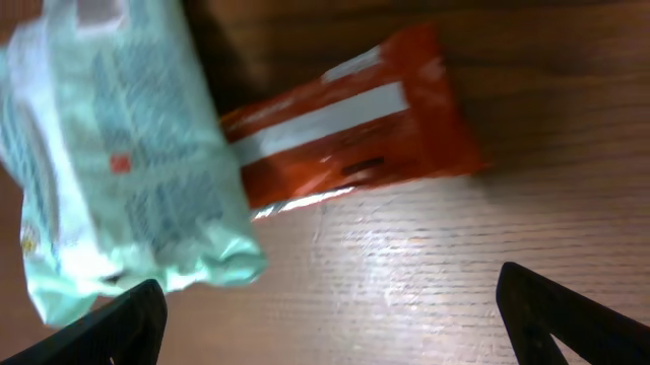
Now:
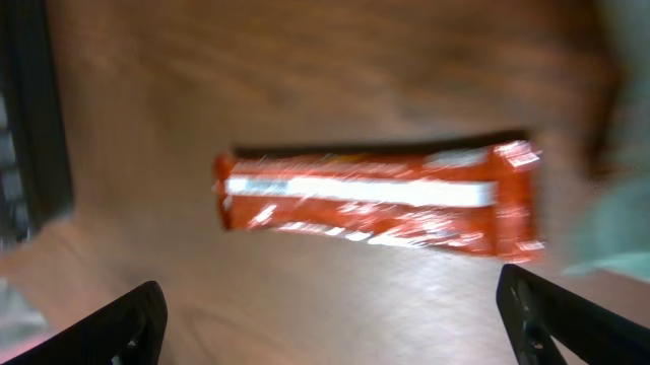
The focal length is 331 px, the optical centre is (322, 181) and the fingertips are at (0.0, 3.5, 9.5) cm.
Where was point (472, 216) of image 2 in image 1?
[395, 129]
